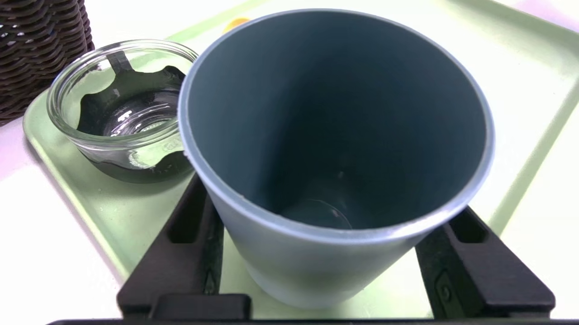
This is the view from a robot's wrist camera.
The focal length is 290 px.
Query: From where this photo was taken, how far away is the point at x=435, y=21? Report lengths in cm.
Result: About 28.1 cm.
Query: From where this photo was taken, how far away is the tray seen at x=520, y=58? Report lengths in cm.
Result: About 25.2 cm.
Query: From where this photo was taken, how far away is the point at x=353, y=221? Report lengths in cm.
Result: About 12.7 cm.
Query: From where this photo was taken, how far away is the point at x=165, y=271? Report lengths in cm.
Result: About 6.0 cm.
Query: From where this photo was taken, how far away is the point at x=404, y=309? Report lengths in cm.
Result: About 13.8 cm.
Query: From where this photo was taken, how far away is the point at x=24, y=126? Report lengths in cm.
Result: About 17.8 cm.
